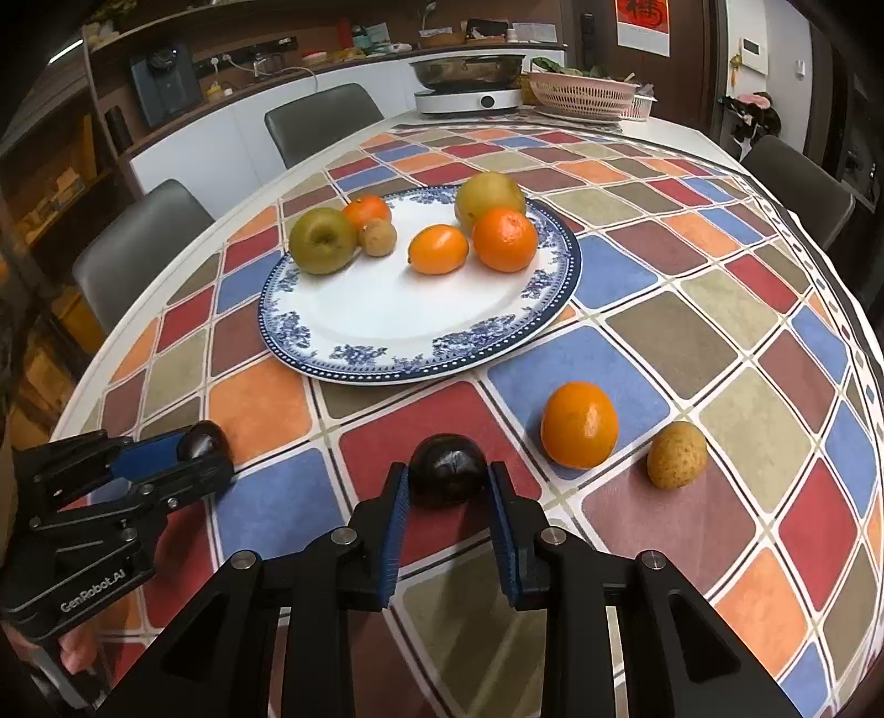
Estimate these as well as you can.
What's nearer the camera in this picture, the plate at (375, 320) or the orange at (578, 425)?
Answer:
The orange.
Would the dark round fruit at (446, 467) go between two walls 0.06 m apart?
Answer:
Yep.
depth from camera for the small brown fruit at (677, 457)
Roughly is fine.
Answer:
0.10 m.
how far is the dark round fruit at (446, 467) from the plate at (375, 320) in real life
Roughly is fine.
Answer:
0.11 m.
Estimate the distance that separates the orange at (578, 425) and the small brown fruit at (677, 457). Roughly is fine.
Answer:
0.04 m.
